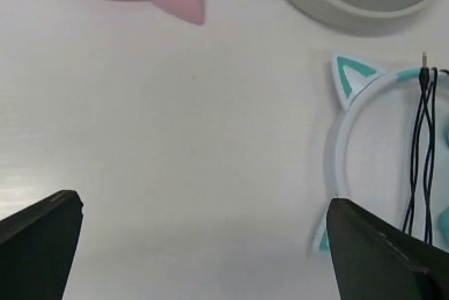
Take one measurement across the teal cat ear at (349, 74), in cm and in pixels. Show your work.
True size ~ 3.6 cm
Opposite edges: (333, 58), (363, 88)
Size in the image = sqrt((363 - 333)**2 + (88 - 58)**2) = 42 px
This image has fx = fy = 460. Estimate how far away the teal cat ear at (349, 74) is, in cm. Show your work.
Depth = focal length * true size / size in the image = 460 * 3.6 / 42 = 39.4 cm
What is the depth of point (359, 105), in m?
0.382
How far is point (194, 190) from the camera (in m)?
0.358
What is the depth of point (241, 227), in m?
0.364
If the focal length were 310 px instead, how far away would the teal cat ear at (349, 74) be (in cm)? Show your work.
Depth = focal length * true size / size in the image = 310 * 3.6 / 42 = 26.6 cm
